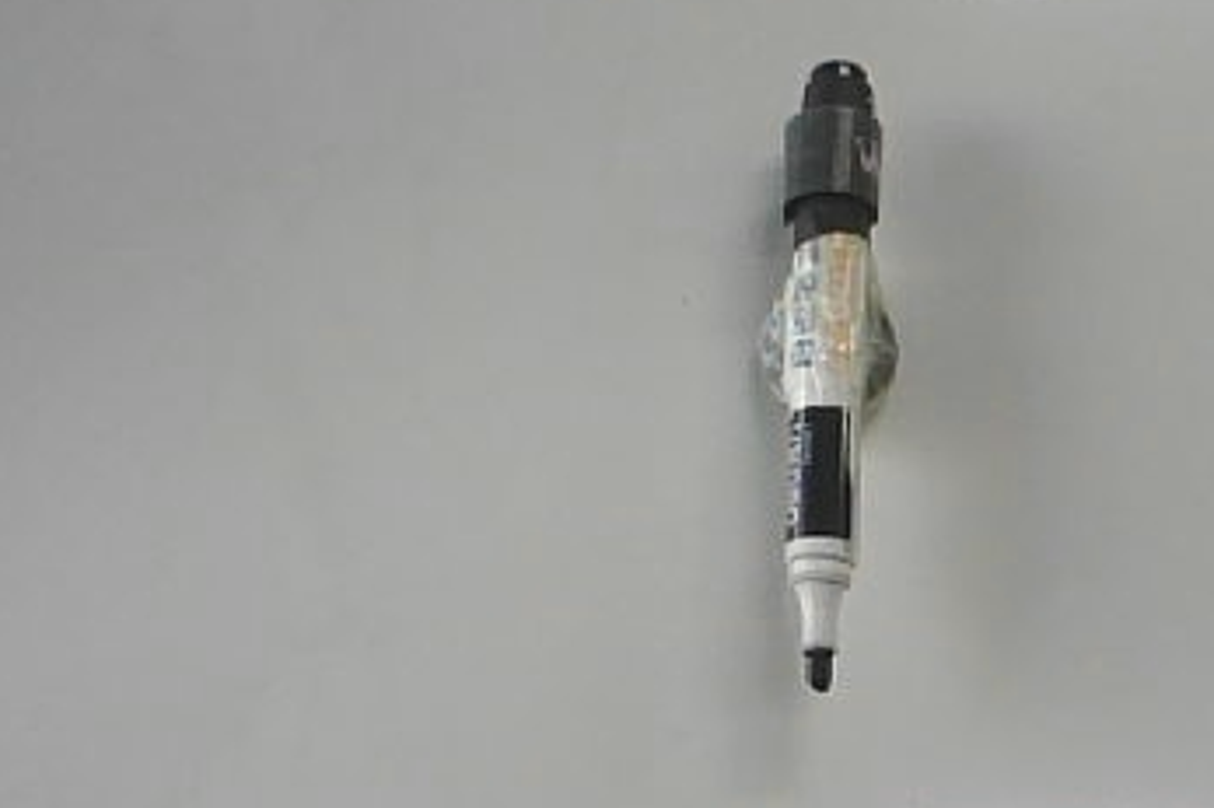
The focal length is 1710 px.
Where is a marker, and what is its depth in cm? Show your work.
Location: (830, 344)
Opposite edges: (830, 64), (830, 687)
Span in the image = 687 − 64 = 623 px
True span ≈ 13.2 cm
Distance = focal length × true span ÷ span in the image = 1710 × 13.2 ÷ 623 = 36.2 cm
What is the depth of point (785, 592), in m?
0.372
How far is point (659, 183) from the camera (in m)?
0.393
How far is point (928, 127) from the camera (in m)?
0.393
